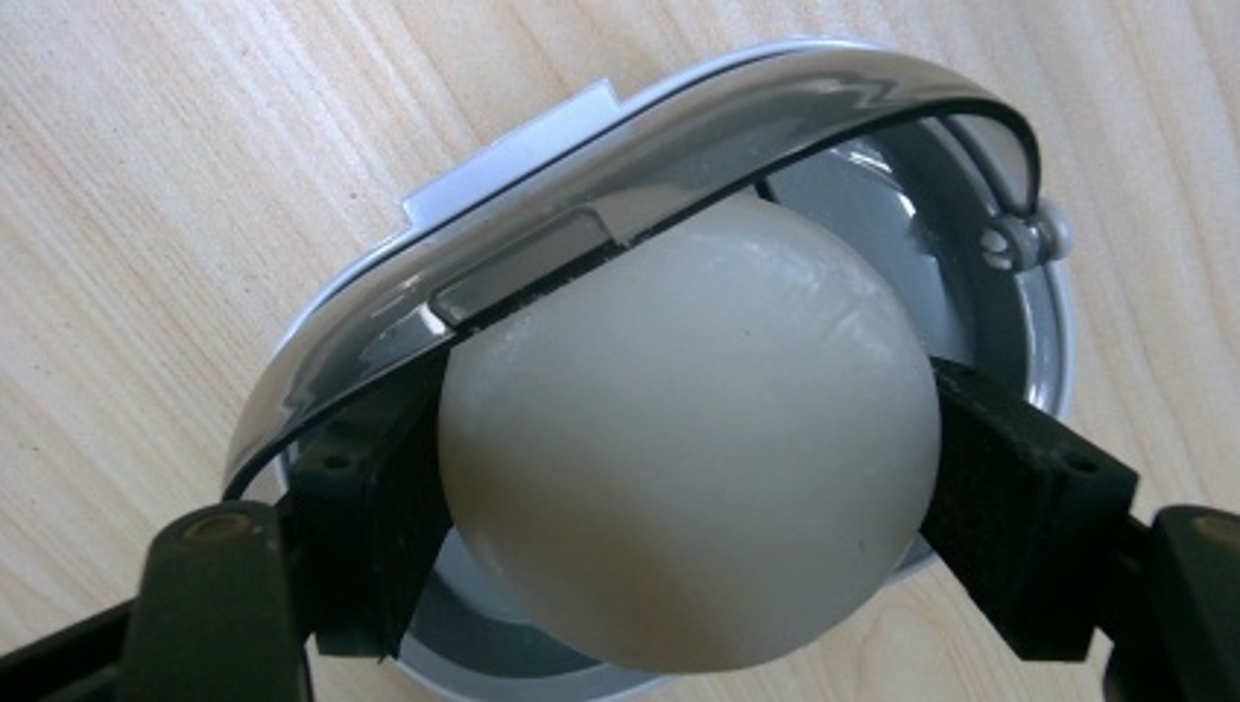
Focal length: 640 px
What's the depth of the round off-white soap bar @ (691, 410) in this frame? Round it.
8 centimetres

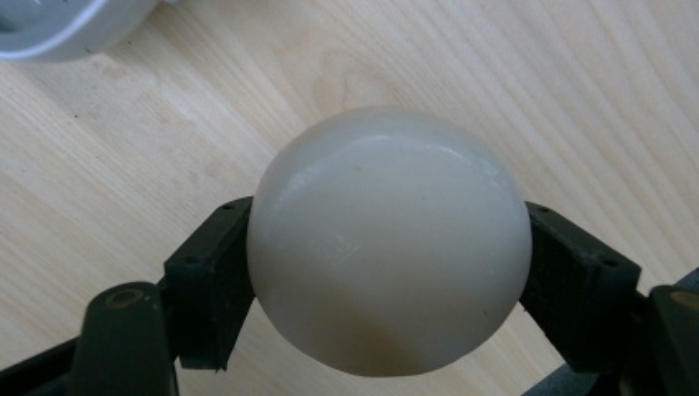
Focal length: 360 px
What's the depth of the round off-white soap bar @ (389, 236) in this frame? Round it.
7 centimetres

